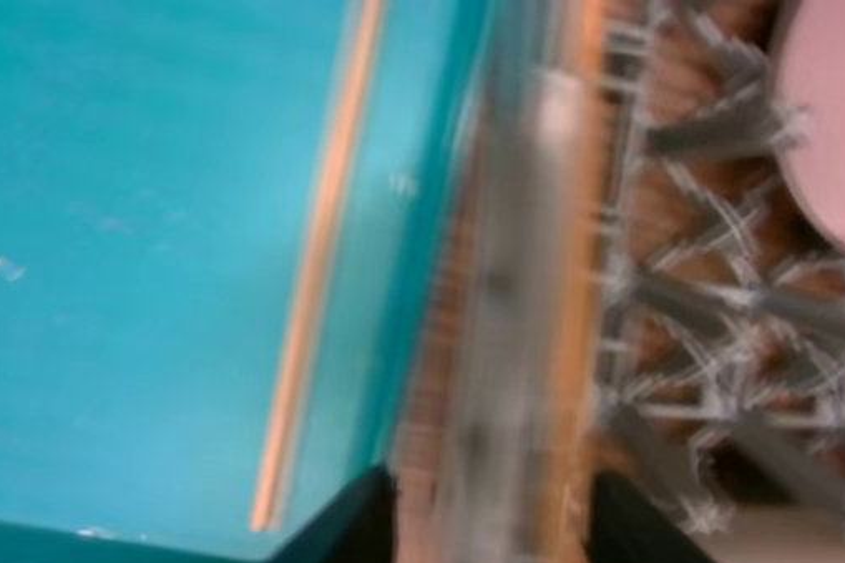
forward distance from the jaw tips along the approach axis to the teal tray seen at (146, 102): 5.3 inches
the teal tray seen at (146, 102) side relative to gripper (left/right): left
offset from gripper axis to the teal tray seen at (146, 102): 5.0 inches to the left, 2.2 inches up
